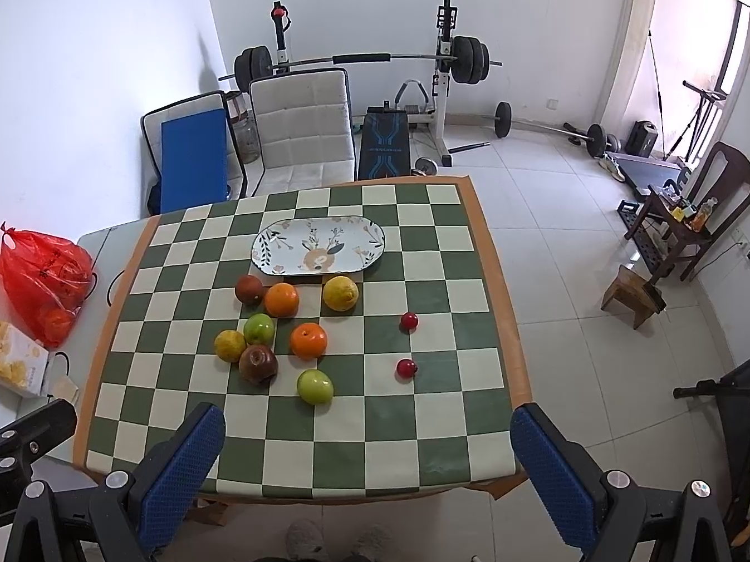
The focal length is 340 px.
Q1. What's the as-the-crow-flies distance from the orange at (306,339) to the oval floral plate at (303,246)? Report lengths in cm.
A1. Best guess: 23.5 cm.

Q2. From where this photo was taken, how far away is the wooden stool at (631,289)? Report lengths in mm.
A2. Somewhere near 1264 mm.

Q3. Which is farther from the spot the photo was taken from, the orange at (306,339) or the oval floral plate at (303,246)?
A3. That would be the oval floral plate.

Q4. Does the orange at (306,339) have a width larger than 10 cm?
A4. no

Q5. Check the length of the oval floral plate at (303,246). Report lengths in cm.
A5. Probably 28.3 cm.

